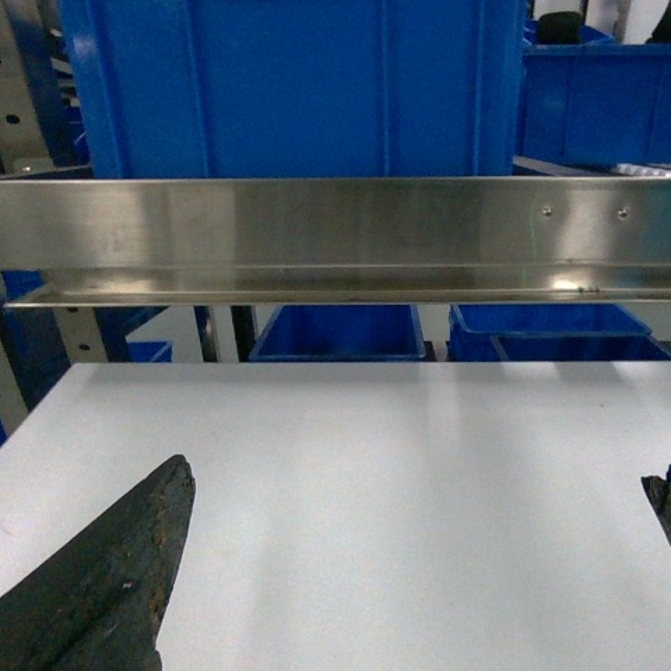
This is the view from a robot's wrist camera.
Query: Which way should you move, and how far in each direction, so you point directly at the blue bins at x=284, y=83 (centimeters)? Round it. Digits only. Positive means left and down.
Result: +8, -3
